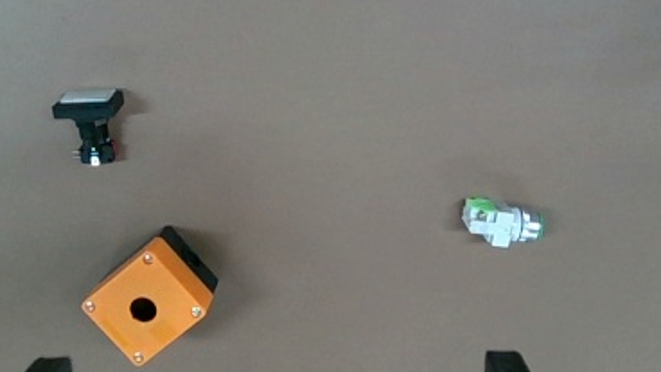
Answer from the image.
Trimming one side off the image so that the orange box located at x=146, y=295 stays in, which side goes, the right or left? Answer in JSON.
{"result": "right"}
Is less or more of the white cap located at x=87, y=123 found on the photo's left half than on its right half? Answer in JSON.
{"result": "more"}
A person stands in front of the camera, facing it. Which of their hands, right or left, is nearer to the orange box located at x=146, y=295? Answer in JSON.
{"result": "right"}
